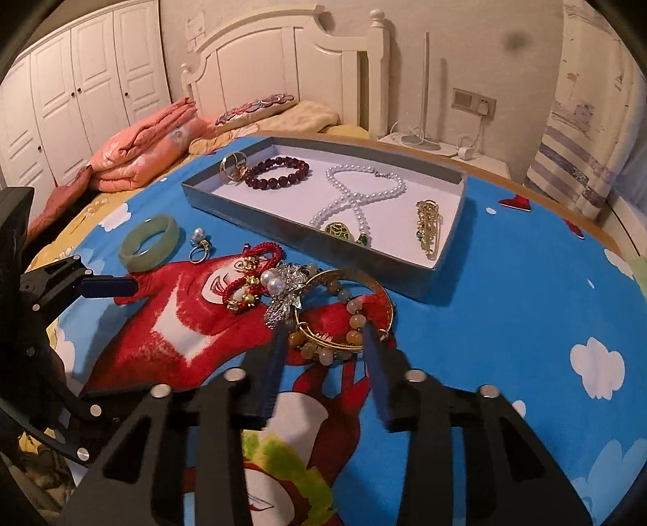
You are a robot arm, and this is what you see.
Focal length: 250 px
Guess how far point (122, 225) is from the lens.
10.6 inches
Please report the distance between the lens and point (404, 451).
3.8 inches
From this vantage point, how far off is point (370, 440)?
4.1 inches
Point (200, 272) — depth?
7.7 inches
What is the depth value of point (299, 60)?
34.4 inches
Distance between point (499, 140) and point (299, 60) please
37.4 inches
